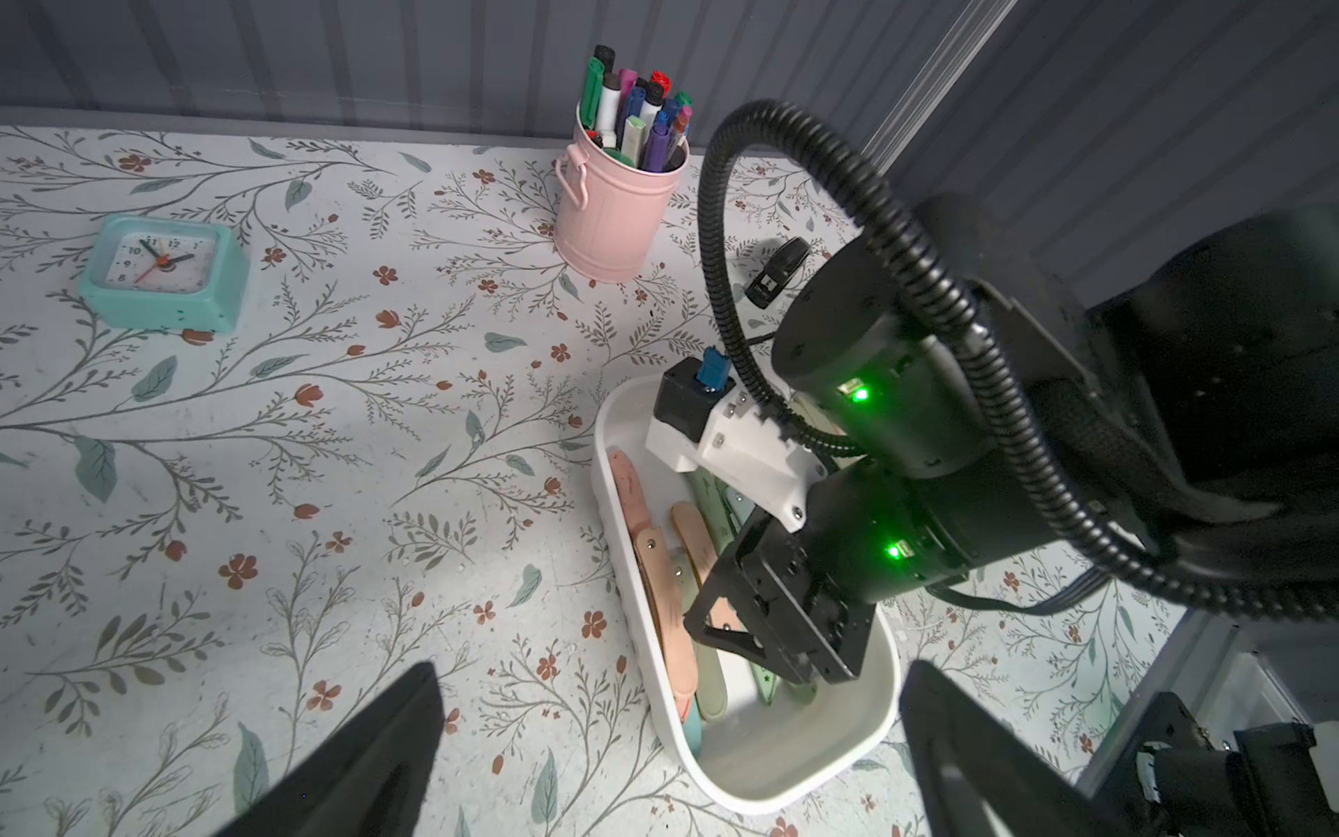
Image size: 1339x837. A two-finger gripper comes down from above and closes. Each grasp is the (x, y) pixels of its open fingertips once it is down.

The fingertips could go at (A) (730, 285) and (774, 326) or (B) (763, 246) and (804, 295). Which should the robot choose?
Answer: B

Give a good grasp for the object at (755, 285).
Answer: [[761, 260], [793, 290]]

